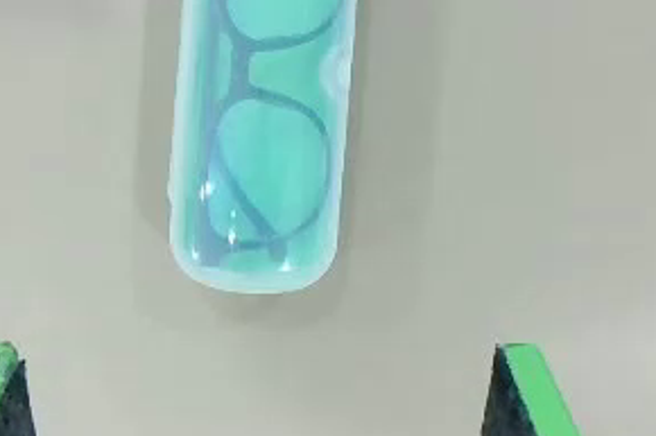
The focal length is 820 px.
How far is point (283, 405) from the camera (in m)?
0.316
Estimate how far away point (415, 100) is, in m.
0.309
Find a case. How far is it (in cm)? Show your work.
Location: (270, 64)
Edges: (177, 58), (351, 71)
Apparent size = √((351 - 177)² + (71 - 58)²) = 174 px
Actual size ≈ 6.1 cm
Distance from the camera = focal length · actual size / apparent size = 820 · 6.1 / 174 = 28.7 cm
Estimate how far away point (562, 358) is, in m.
0.324
